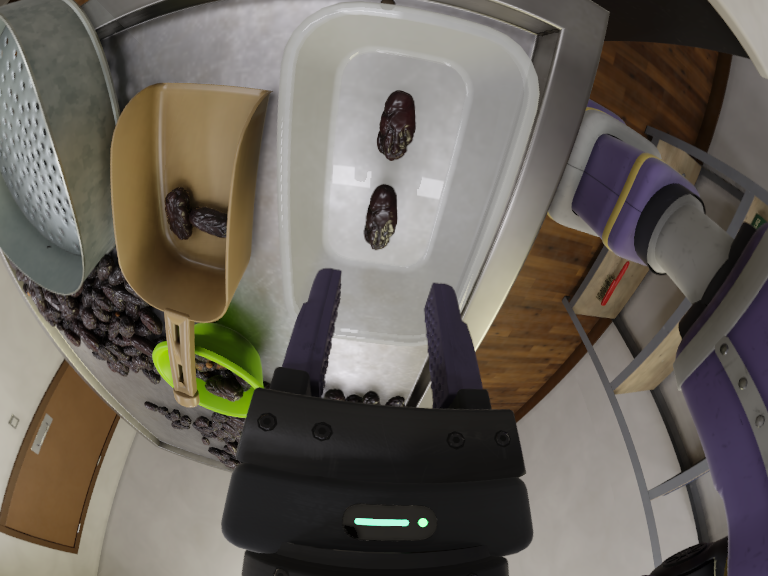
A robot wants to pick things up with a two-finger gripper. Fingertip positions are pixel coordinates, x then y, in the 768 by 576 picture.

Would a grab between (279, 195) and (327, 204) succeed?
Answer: No

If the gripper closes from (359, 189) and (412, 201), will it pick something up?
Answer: Yes

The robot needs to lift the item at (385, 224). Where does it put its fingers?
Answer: [[351, 205], [413, 218]]

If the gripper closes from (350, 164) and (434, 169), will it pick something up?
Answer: No

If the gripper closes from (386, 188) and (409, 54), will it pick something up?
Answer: No

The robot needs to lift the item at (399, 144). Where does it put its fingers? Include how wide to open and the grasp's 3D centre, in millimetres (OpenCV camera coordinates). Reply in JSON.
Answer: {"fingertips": [[361, 117], [432, 130]], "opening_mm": 42, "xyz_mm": [8, -94, 150]}

